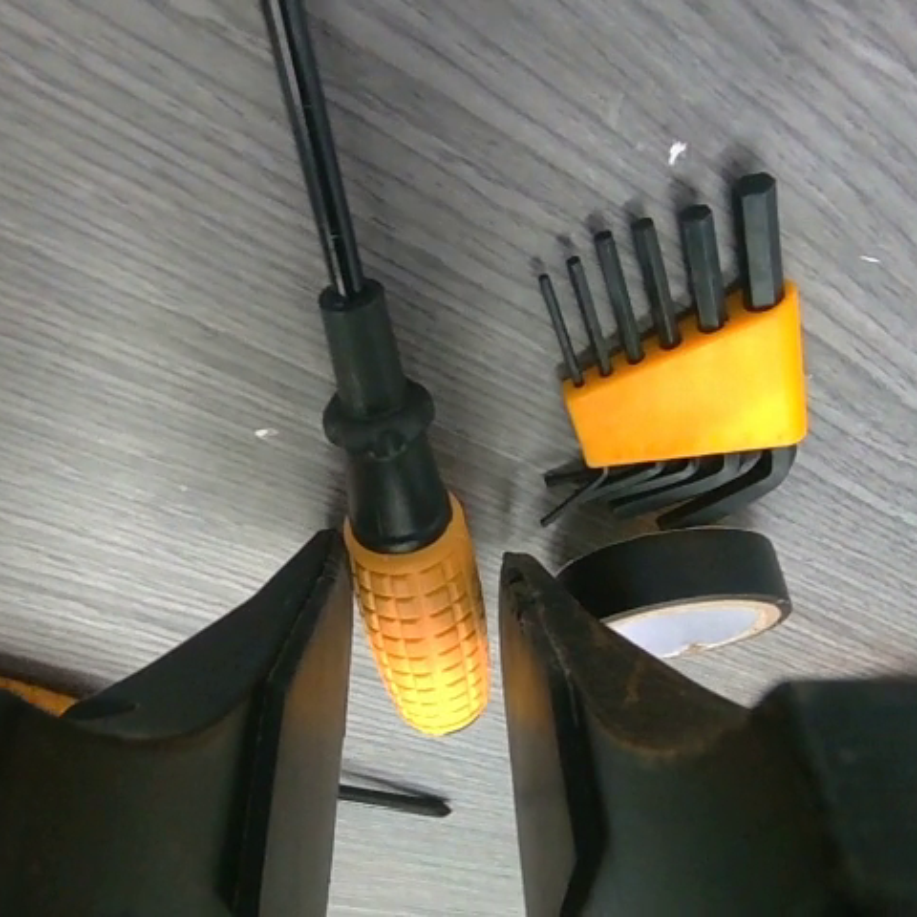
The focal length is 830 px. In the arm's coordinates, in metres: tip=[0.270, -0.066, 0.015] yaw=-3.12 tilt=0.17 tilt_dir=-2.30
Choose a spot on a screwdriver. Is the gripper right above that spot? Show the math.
Screwdriver: at (409, 545)
Where the gripper would land: (424, 562)
Gap right in the picture ≈ -0.004 m
Gap up in the picture ≈ 0.019 m
Picture right, in the arm's axes = (cos(yaw), sin(yaw)) = (cos(-3.12), sin(-3.12)) = (-1.000, -0.022)
Picture up, in the arm's axes = (-sin(yaw), cos(yaw)) = (0.022, -1.000)
Move = gap right * picture right + gap up * picture up = -0.004 * (-1.000, -0.022) + 0.019 * (0.022, -1.000) = (0.004, -0.019) m
New position = tip + move = (0.270, -0.066) + (0.004, -0.019) = (0.274, -0.085) m
Length of the move = sqrt(0.004^2 + (-0.019)^2) = 0.019 m
Lined up (within 0.02 m)? 0.019 < 0.02, so yes
